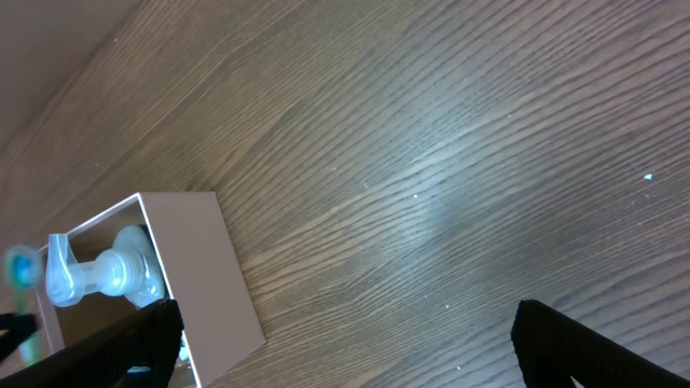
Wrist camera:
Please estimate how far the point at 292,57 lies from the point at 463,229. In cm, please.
25.4
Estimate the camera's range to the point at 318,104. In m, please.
0.373
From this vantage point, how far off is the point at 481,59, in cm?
31.6
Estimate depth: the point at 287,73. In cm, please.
38.7
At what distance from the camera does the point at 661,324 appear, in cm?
27.0
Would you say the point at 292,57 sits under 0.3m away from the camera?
No.
